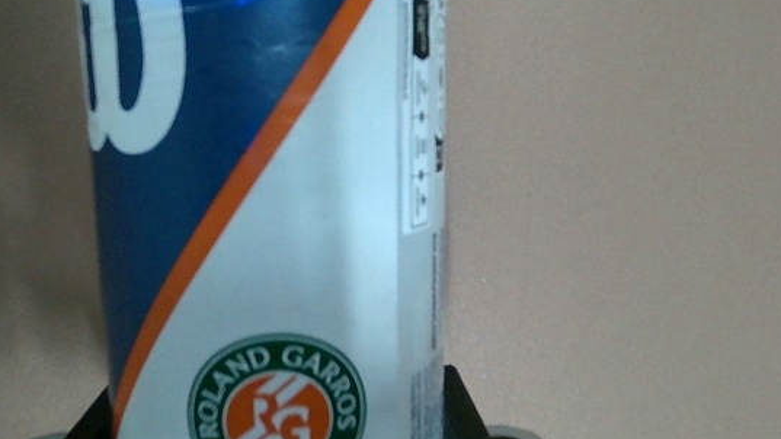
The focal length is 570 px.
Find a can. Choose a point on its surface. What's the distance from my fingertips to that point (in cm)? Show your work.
Where the fingertips would meet: pixel (289, 394), depth ≈ 16.4 cm
Can: pixel (263, 189), depth ≈ 9.9 cm
Ahead = object depth - fingertip depth = 9.9 - 16.4 = -6.5 cm
Right of the fingertips ≈ 0.0 cm
Down from the fingertips ≈ -6.0 cm
Total distance = √(ahead² + right² + down²) = √((-6.5)² + 0.0² + (-6.0)²) = 8.8 cm
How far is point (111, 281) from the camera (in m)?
0.111
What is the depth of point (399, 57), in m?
0.103
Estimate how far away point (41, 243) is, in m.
0.164
